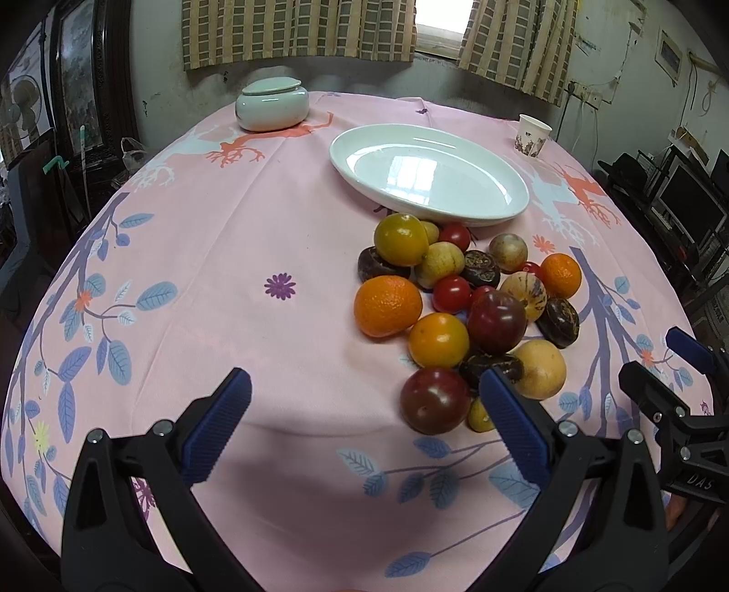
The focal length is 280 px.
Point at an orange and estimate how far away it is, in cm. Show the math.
Pixel: (388, 303)
Edges: (354, 314), (420, 295)
Size in pixels = sqrt((420 - 354)**2 + (314 - 295)**2) = 69 px
Real size ~ 4.4 cm
Depth = focal length * real size / size in pixels = 280 * 4.4 / 69 = 17.9 cm
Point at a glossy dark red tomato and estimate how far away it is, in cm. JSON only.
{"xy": [454, 233], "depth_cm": 23.7}
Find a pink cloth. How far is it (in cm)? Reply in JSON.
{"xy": [221, 260], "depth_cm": 22.2}
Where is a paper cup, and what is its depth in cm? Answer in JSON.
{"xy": [532, 134], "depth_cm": 40.8}
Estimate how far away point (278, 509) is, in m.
0.11
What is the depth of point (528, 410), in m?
0.07
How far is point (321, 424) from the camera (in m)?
0.15
